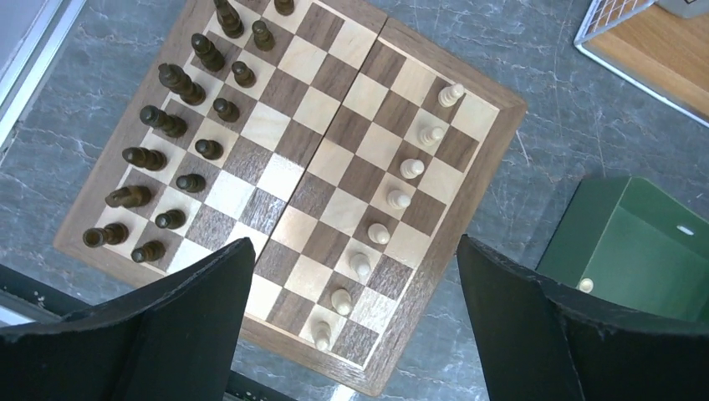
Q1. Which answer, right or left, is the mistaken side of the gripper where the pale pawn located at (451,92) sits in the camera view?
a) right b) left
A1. b

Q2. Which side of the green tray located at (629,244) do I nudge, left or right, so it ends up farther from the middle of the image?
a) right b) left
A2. b

